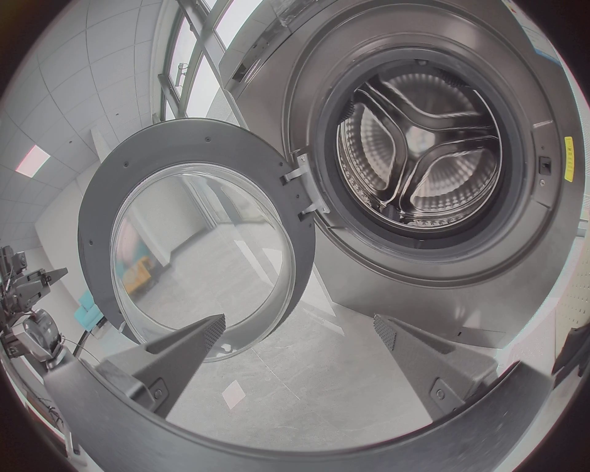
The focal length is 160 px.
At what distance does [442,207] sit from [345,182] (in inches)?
12.70

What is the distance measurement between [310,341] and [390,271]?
38.0 cm

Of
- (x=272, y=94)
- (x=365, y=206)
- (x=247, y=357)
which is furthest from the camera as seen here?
(x=247, y=357)

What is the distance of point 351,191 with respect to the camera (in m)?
0.335

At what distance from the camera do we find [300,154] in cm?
29.0

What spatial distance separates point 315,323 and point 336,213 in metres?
0.442

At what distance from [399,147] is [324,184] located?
299 mm

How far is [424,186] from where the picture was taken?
38.6 cm

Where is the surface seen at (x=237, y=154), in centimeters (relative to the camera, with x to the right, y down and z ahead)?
(-9.3, -13.3, 23.4)

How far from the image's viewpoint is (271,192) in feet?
0.895

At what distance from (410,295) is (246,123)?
0.530m

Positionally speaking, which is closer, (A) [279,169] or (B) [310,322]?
(A) [279,169]

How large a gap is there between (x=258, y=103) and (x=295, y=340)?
0.704 m

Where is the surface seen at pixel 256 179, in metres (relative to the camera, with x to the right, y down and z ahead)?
(-0.065, -0.095, 0.255)

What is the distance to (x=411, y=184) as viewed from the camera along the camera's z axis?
16.27 inches

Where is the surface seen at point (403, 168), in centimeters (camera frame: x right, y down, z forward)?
(32.3, -20.3, 40.1)

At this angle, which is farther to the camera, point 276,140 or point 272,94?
point 276,140

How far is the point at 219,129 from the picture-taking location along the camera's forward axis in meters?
0.212

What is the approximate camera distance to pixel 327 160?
26.6cm

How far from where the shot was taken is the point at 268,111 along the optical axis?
0.848 ft

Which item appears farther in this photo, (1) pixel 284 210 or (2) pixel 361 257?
(2) pixel 361 257

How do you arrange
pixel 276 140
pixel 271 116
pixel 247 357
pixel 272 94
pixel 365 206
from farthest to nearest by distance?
1. pixel 247 357
2. pixel 365 206
3. pixel 276 140
4. pixel 271 116
5. pixel 272 94

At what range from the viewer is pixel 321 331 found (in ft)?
1.692
